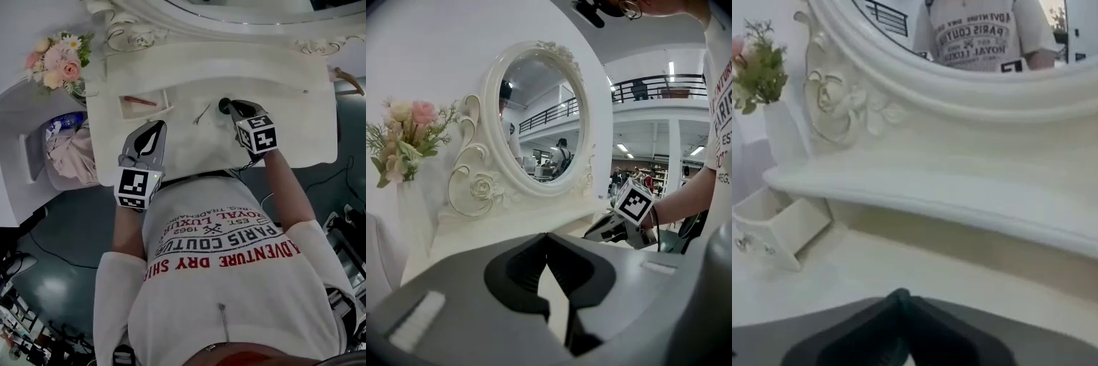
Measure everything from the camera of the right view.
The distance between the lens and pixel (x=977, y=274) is 18.0 cm.
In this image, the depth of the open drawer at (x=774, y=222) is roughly 17.5 cm.
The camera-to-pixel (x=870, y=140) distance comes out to 29.5 cm.
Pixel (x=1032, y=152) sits 18.6 cm from the camera.
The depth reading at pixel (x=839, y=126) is 30.5 cm.
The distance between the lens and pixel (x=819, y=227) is 24.8 cm.
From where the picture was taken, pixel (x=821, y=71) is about 28.1 cm away.
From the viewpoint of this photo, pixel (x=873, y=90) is 25.4 cm away.
